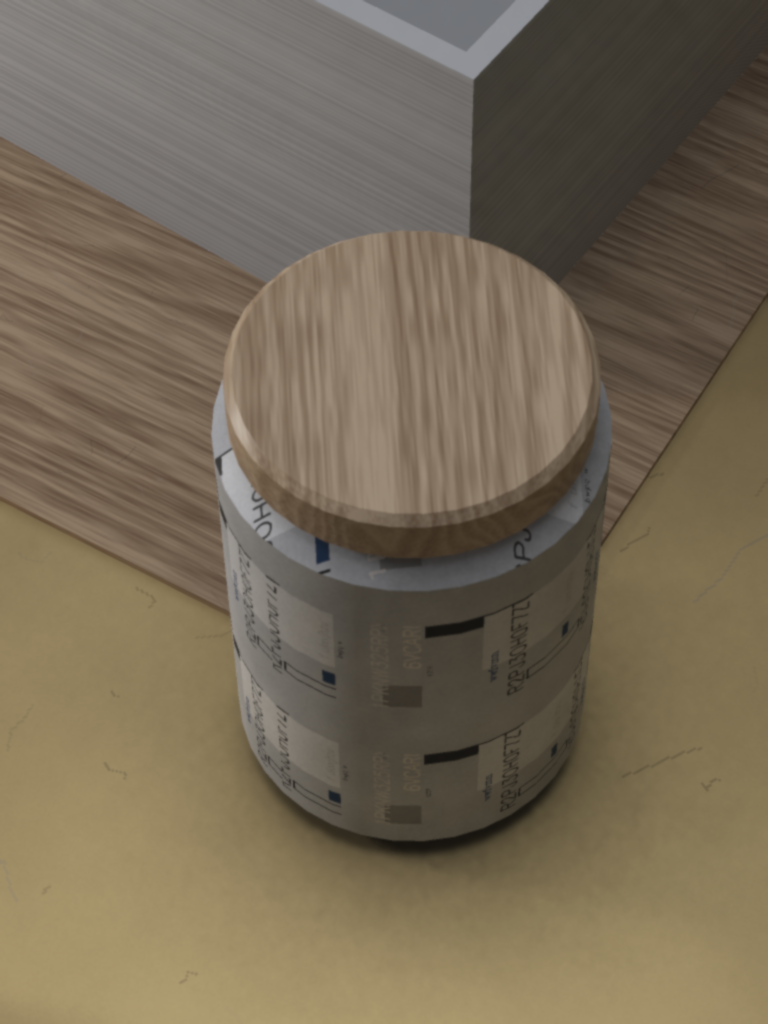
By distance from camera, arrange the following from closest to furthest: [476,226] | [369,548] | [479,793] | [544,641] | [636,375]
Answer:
[369,548] < [544,641] < [479,793] < [476,226] < [636,375]

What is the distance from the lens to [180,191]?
727mm

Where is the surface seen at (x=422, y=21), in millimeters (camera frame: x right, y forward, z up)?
(12, 789, 150)

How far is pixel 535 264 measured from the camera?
0.71 metres

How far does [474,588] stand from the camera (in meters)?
0.54

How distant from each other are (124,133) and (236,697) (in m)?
0.17

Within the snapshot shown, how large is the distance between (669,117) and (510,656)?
23.5 centimetres

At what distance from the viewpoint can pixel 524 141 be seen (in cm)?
65.8

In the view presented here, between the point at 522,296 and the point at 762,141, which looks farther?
the point at 762,141

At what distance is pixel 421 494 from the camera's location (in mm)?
523

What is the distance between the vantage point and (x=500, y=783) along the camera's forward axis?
2.004 feet

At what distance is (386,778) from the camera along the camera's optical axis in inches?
23.57

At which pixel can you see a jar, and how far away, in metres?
(411, 529), 0.522 metres

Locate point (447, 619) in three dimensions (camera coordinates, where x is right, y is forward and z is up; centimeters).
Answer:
(1.3, 54.4, -2.3)

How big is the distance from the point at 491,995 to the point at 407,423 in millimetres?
153

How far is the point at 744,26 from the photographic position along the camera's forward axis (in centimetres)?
75.9

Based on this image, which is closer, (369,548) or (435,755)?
(369,548)

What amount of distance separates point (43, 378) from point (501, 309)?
7.93 inches
